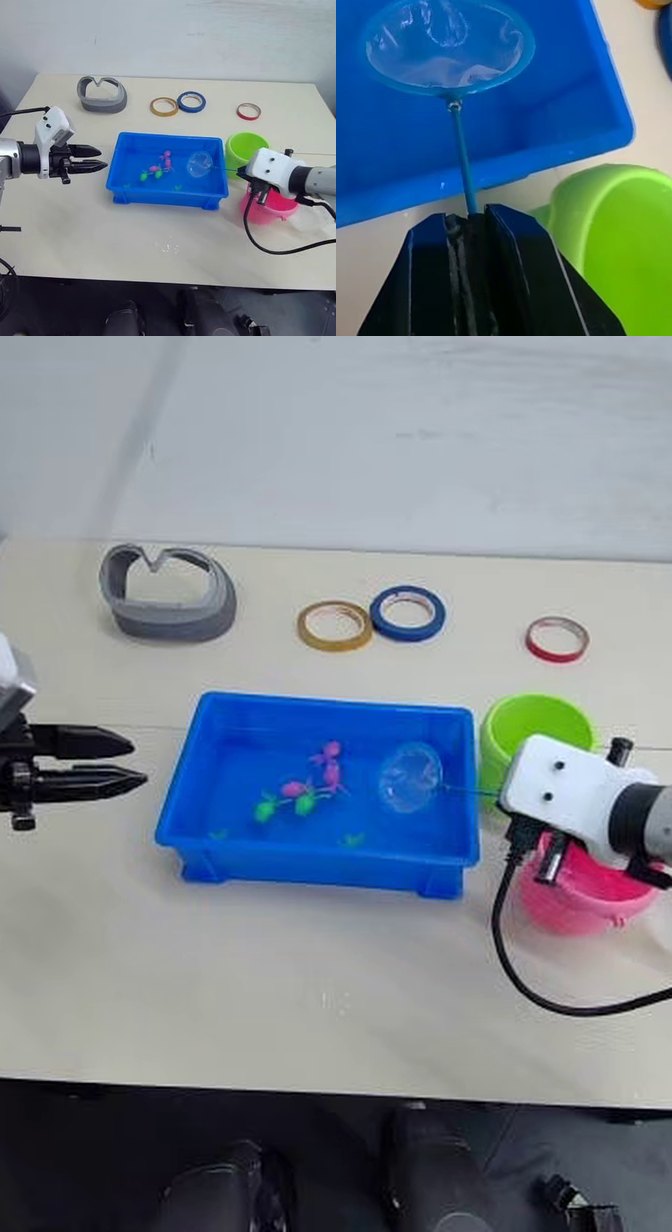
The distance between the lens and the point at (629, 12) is 0.465 metres.
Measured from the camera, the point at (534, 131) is 0.304 metres away.
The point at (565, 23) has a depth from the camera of 0.281 metres.
